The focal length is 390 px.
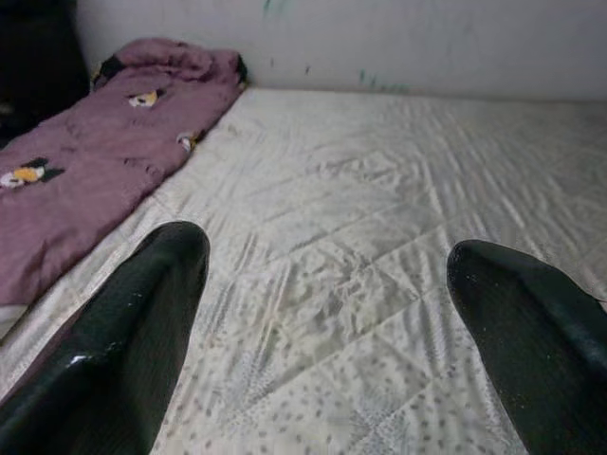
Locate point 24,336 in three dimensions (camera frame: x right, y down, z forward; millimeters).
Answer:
(-356, 138, 489)

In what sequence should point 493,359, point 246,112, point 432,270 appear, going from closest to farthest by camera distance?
point 493,359
point 432,270
point 246,112

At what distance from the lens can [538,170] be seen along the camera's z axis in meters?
0.854

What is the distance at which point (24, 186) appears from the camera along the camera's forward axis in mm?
745

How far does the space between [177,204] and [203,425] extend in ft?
1.432

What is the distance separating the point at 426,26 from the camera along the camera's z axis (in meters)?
1.144

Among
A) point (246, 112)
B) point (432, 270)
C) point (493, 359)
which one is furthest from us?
point (246, 112)

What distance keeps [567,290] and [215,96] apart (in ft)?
3.838

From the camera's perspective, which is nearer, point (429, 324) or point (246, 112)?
point (429, 324)

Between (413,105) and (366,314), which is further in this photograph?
(413,105)

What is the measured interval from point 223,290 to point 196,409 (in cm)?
17.6

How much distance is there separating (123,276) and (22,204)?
2.556ft

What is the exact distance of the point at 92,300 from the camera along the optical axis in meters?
0.066

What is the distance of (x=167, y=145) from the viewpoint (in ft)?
2.878

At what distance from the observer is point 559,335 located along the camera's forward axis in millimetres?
62

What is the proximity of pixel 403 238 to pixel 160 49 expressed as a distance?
1017 mm

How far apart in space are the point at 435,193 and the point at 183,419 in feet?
1.951

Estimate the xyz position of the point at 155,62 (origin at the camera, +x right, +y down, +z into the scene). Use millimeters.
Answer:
(-477, -529, 1224)

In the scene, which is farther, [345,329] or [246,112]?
[246,112]

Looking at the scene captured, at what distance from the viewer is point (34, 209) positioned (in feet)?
2.203

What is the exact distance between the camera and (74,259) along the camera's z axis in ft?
1.947

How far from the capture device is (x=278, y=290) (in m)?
0.556

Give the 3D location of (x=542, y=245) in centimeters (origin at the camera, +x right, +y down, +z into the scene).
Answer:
(39.6, 3.0, 64.1)
